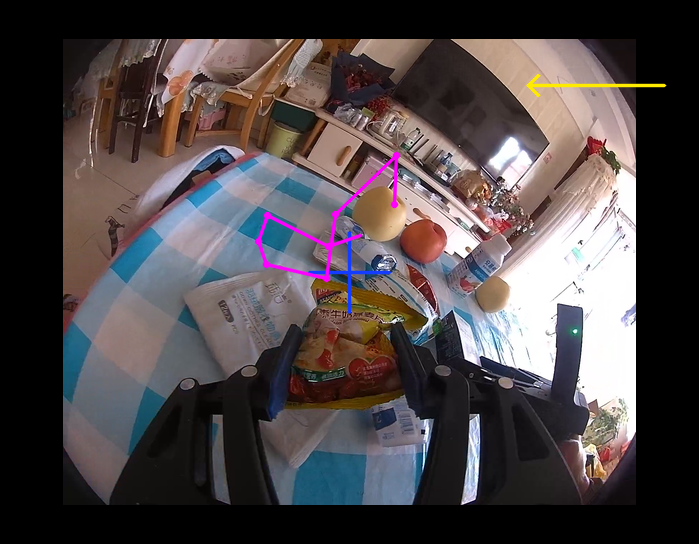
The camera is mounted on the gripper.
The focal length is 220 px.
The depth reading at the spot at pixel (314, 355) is 0.093 meters.
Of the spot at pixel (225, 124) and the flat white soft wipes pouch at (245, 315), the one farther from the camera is the spot at pixel (225, 124).
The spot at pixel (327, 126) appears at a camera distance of 1.100 meters.
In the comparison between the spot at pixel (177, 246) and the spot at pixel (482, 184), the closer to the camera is the spot at pixel (177, 246).
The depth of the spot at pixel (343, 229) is 0.263 meters.
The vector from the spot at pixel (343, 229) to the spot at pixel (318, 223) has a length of 0.046 meters.
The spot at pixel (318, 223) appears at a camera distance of 0.290 meters.
